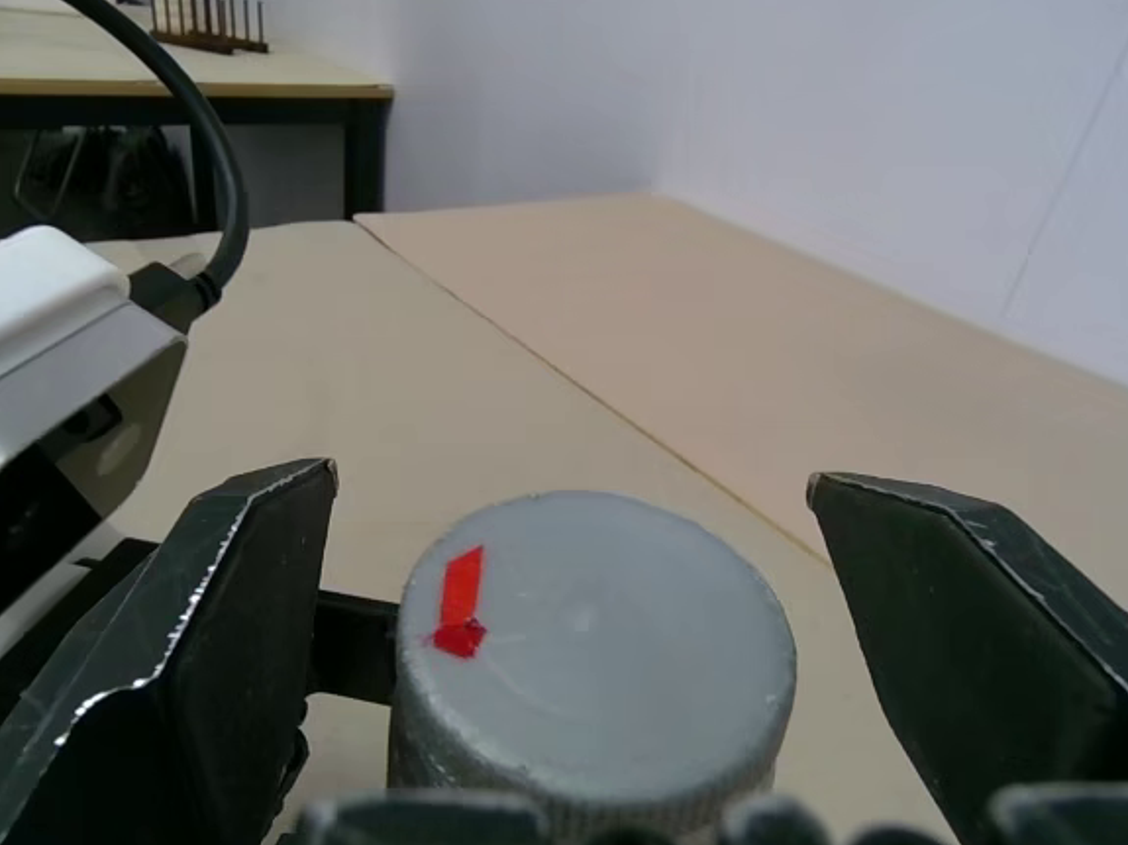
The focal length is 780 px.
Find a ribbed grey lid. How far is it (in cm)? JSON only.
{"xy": [585, 665], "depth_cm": 8.5}
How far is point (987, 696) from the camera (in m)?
0.07
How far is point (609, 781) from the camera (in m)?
0.07
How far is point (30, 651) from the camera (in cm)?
12.6
